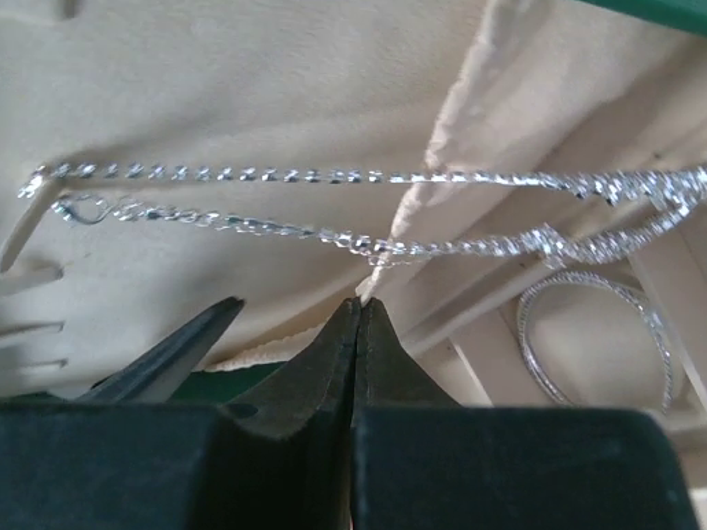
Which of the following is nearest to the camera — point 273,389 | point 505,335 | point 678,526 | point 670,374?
point 678,526

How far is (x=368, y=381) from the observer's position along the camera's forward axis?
0.089 metres

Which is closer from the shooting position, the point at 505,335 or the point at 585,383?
the point at 585,383

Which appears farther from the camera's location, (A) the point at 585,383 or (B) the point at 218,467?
(A) the point at 585,383

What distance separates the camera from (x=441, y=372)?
0.951 ft

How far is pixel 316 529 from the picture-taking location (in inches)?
2.58

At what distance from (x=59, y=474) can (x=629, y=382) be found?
0.211 m

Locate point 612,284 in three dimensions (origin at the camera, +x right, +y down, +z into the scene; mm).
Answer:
(94, 7, 191)

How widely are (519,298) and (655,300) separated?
79 millimetres

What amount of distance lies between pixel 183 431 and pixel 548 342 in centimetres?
21.6

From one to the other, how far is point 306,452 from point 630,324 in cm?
17.8

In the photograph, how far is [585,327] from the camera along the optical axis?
0.210 metres

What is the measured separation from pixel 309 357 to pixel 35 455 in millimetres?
69

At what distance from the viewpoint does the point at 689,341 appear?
0.156 meters

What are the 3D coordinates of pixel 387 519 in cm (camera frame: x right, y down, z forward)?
(0.2, 1.4, 3.0)

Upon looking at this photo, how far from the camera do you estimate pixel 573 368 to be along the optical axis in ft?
0.723

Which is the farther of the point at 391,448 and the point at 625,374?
the point at 625,374

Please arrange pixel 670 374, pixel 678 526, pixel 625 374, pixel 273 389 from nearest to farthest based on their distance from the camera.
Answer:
pixel 678 526 < pixel 273 389 < pixel 670 374 < pixel 625 374

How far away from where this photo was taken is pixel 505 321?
240 millimetres

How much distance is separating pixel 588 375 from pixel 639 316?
1.45 inches

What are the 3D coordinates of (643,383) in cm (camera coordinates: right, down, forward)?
(10.8, 4.4, 19.6)

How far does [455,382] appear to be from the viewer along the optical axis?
28.3 centimetres

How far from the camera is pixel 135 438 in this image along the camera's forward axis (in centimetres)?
3.4
